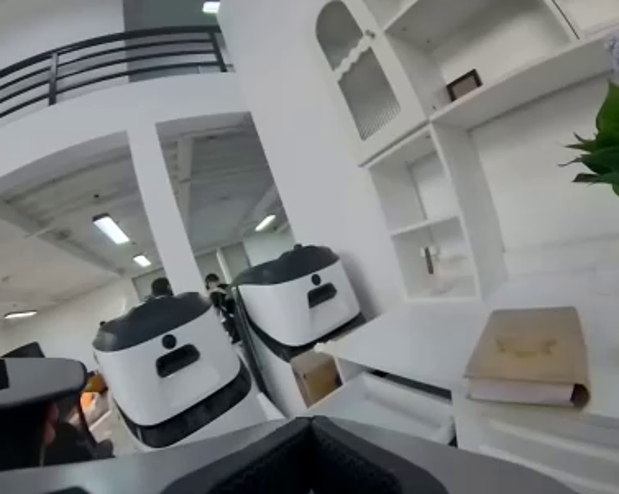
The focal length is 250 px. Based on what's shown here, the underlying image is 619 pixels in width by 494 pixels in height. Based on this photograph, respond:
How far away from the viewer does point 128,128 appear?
146.1cm

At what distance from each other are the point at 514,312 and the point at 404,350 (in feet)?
0.785

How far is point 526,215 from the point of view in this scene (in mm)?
619

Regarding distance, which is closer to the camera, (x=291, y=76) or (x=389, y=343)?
(x=389, y=343)

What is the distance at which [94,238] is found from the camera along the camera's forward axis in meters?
2.962

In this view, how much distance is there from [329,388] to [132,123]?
1988 millimetres

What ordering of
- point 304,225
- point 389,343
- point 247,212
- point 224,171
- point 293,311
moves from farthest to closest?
point 247,212, point 224,171, point 304,225, point 293,311, point 389,343

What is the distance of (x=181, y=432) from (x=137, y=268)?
4500mm

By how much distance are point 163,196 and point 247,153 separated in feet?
5.196

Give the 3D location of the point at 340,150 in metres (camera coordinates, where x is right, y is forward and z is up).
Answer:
(0.150, 1.219, 0.482)

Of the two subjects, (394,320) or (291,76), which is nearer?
(394,320)

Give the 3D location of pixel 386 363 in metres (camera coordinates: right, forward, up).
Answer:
(0.162, 0.465, -0.240)

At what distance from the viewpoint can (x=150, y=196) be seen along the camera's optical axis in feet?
4.823

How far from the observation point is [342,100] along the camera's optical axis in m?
0.815

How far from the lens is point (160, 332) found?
749 millimetres

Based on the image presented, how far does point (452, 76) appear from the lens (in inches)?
27.55

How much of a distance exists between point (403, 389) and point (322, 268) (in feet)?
2.232

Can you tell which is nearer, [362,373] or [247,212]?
[362,373]

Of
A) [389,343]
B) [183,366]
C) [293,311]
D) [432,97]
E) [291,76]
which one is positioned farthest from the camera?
[291,76]

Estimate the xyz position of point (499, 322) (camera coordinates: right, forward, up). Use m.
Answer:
(0.335, 0.354, -0.121)

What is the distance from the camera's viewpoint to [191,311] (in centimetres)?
86.4

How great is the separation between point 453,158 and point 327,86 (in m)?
0.519

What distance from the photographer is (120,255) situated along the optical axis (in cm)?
391.5
